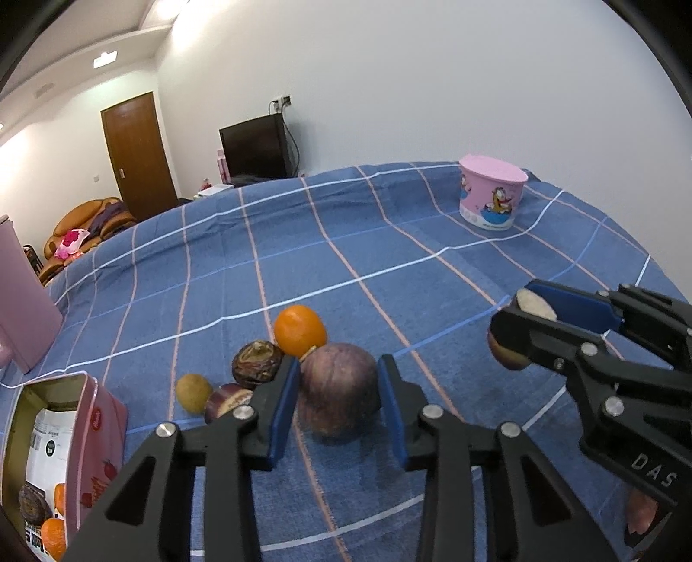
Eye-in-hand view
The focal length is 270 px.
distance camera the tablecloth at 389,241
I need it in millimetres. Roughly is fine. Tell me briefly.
299mm, roughly.
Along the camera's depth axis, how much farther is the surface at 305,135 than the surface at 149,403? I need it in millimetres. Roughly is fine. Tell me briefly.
I'd say 1205mm.
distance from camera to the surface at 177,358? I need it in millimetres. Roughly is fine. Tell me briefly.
Roughly 188mm.
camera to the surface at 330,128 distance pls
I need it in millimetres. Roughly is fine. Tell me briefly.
About 1224mm from the camera.
